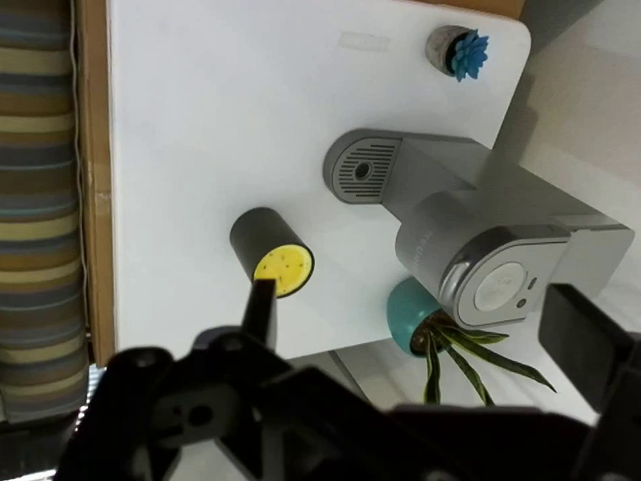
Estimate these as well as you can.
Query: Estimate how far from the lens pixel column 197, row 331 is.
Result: Around 776 mm.
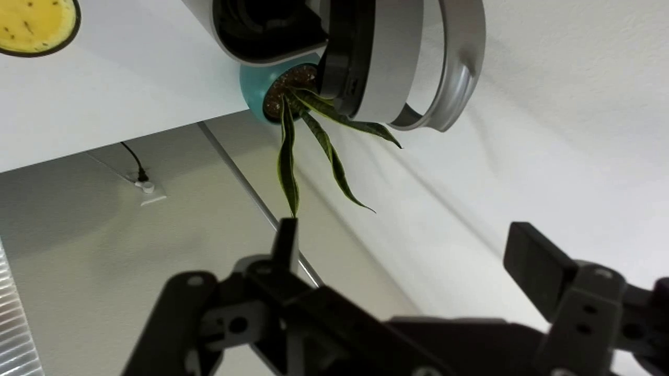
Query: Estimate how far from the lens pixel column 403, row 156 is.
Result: Around 930 mm.
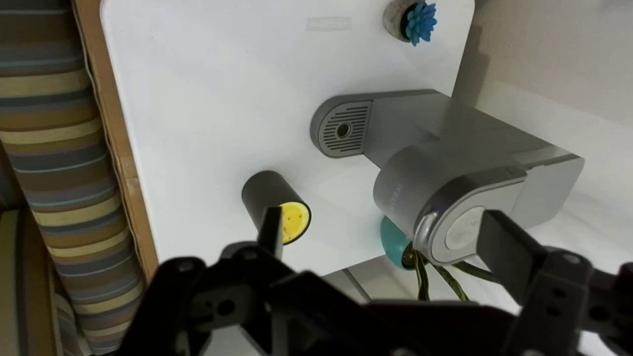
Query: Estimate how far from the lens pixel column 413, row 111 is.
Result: Around 590 mm.
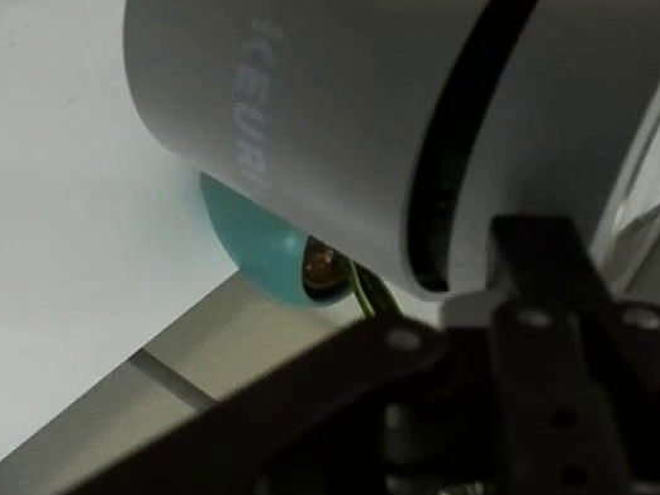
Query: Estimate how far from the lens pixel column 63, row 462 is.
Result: Around 1224 mm.
